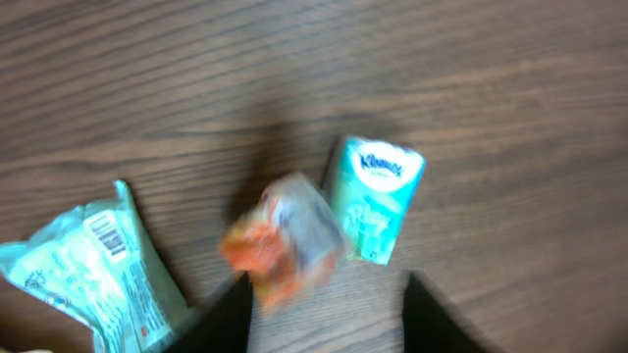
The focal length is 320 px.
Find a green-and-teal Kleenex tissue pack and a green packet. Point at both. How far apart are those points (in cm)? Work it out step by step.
Green-and-teal Kleenex tissue pack: pixel (376, 172), depth: about 18.2 cm
Green packet: pixel (85, 266), depth: about 18.3 cm
Gap across the image: about 17.7 cm
Depth gap = 18.3 - 18.2 = 0.1 cm
Straight-line distance = sqrt(gap across the image^2 + depth gap^2) = sqrt(17.7^2 + 0.1^2) = 17.7 cm
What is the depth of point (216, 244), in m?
0.214
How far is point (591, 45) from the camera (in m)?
0.207
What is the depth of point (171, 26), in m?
0.178
